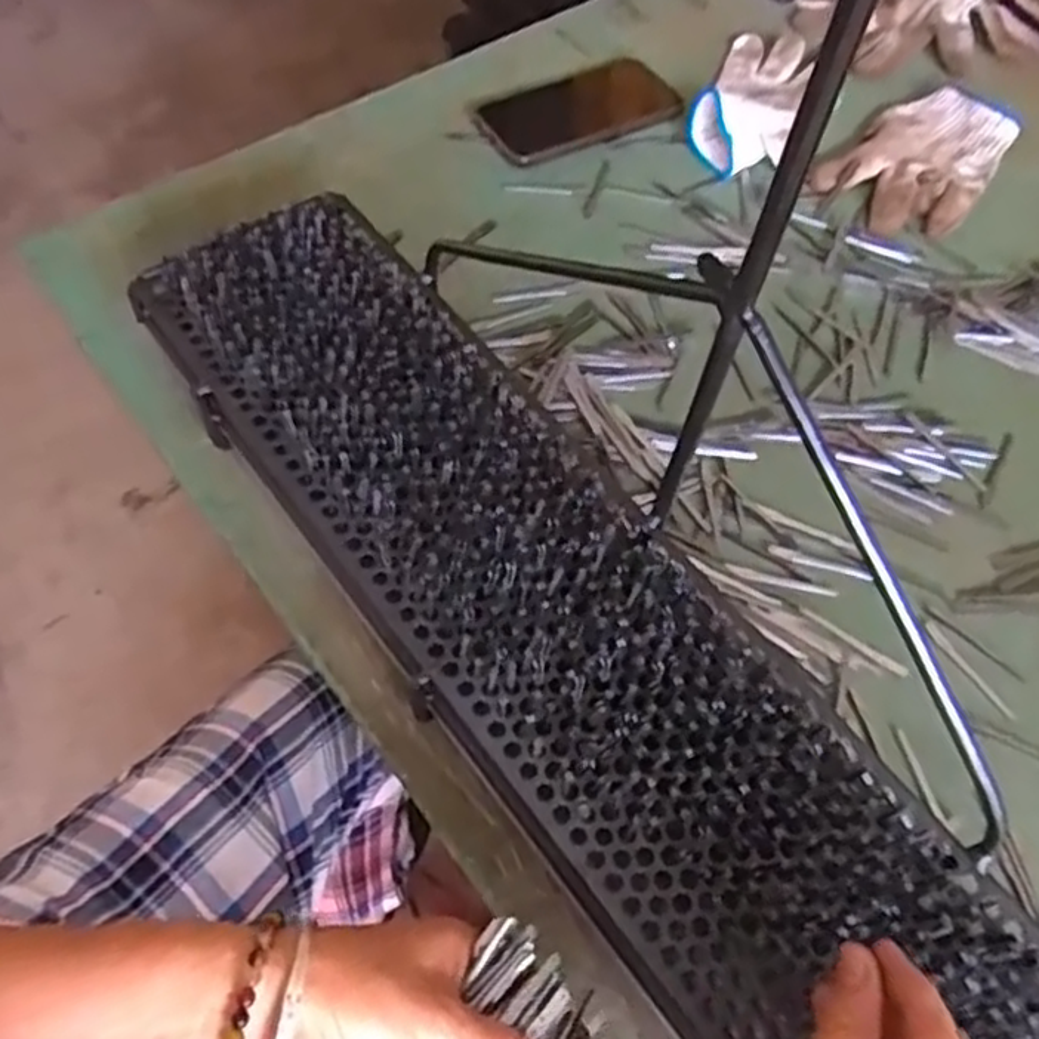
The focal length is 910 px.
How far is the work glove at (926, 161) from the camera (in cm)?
72.0
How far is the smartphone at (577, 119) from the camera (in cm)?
71.6
